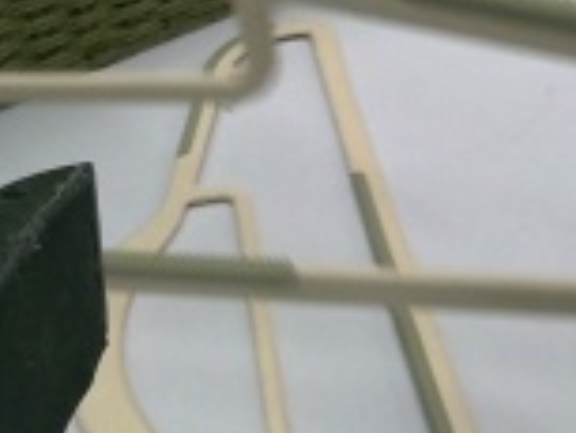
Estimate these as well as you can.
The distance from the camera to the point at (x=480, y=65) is 41.5 cm.
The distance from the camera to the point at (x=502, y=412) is 26.5 cm.
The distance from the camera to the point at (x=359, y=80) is 41.1 cm.
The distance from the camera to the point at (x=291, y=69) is 42.2 cm.
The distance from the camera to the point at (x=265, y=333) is 29.3 cm.
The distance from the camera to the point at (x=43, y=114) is 40.1 cm.
